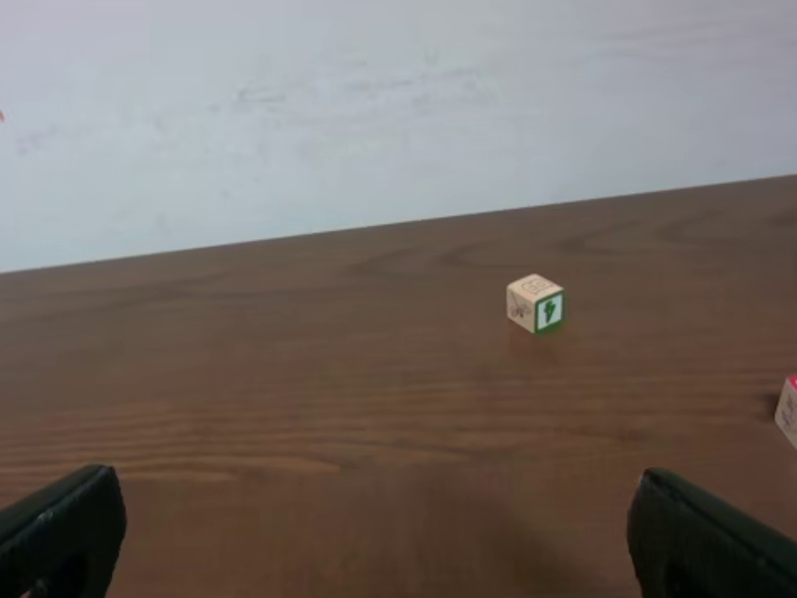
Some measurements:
(1) Suppose you stand behind the camera facing the same way. Which shoulder, right or left, is the block at [534, 293] closer to?
Solution: right
(2) Would turning the camera to the left make the block at [534, 293] drift toward the edge of the frame?
Solution: yes
